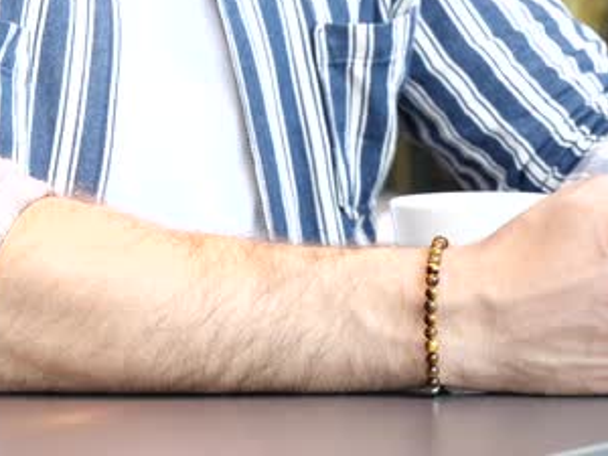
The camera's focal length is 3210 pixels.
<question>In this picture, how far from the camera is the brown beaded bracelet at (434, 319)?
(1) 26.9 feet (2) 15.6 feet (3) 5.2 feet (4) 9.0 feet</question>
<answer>(3) 5.2 feet</answer>
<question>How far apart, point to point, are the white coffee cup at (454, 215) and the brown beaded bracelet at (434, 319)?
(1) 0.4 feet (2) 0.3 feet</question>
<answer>(1) 0.4 feet</answer>
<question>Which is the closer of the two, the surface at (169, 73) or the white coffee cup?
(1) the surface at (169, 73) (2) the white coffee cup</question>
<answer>(2) the white coffee cup</answer>
